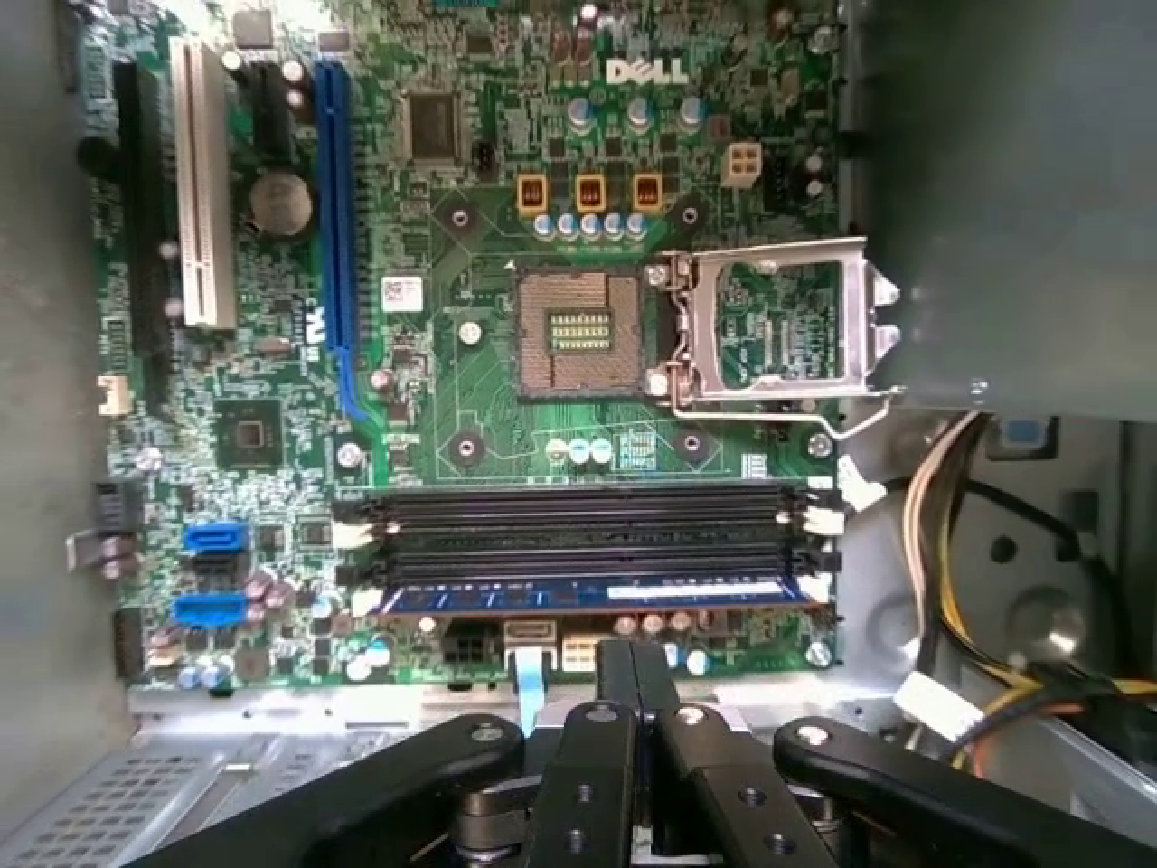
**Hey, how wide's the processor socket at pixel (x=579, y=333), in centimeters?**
4.0 centimeters

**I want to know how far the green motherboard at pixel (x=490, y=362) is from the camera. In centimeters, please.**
23.7 centimeters

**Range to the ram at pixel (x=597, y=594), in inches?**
8.8 inches

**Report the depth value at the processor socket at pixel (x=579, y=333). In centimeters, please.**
23.6 centimeters

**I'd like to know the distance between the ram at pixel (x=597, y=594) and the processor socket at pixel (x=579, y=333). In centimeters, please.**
8.4 centimeters

